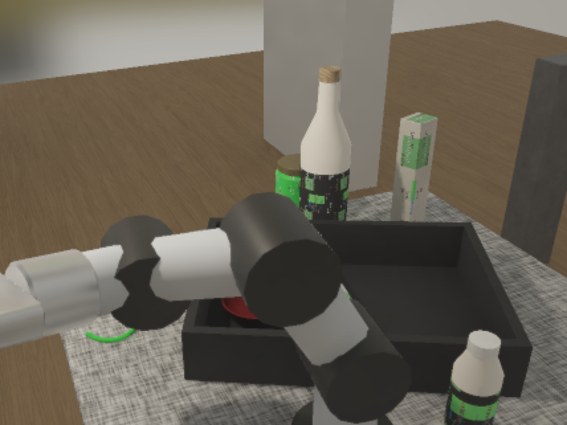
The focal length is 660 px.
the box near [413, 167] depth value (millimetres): 1081
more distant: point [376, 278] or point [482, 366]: point [376, 278]
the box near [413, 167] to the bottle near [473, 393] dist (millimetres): 464
